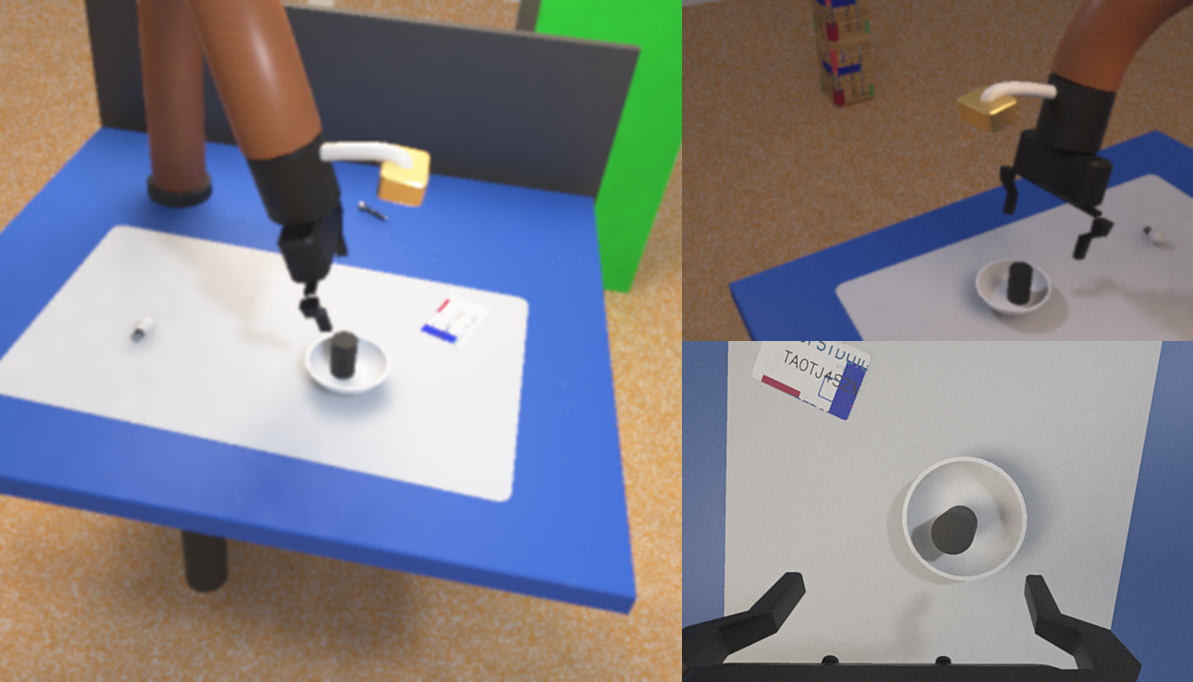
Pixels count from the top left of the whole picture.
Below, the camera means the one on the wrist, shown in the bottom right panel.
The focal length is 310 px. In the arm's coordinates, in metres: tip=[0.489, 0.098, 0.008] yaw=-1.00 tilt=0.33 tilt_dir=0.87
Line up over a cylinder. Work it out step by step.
Cylinder: pixel (954, 530)
Spot straight below the gripper: (945, 542)
Gap right in the image ≈ 0.013 m
Gap up in the image ≈ 0.017 m
Image right, in the arm's axes = (cos(yaw), sin(yaw)) = (cos(-1.00), sin(-1.00)) = (0.540, -0.841)
Image up, in the arm's axes = (-sin(yaw), cos(yaw)) = (0.841, 0.540)
Move = gap right × image right + gap up × image up = 0.013 × (0.540, -0.841) + 0.017 × (0.841, 0.540) = (0.021, -0.002) m
Target = tip + move = (0.489, 0.098) + (0.021, -0.002) = (0.510, 0.096) m
Length of the move = √(0.021² + (-0.002)²) = 0.021 m
Lined up already (within 0.02 m)? 0.021 ≥ 0.02, so no
